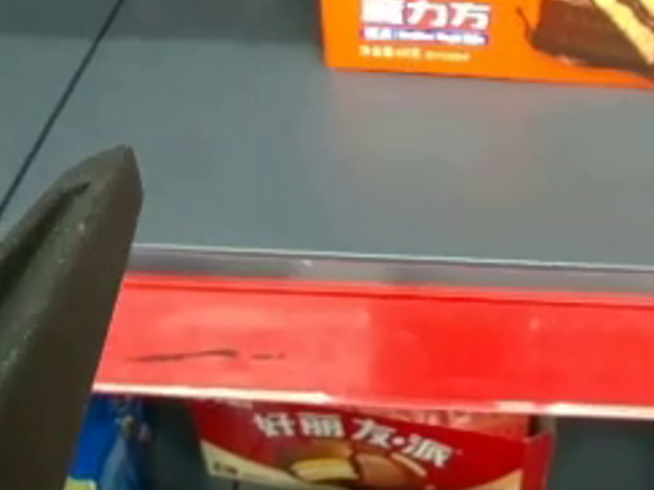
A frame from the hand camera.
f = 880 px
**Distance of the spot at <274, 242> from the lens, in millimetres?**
roughly 289 millimetres

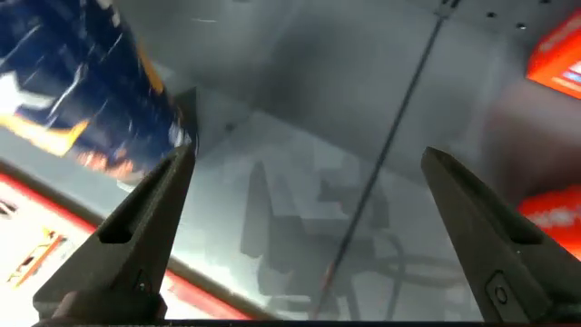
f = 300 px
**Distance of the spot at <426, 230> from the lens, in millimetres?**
roughly 210 millimetres

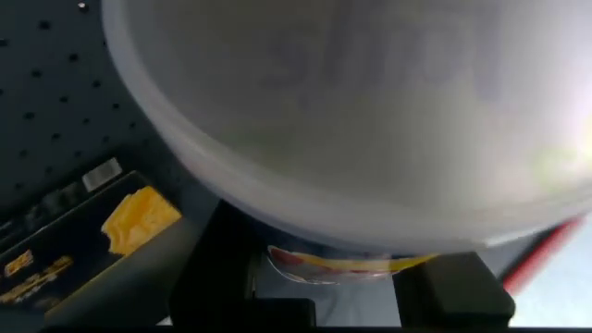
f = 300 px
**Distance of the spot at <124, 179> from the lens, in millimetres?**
roughly 256 millimetres

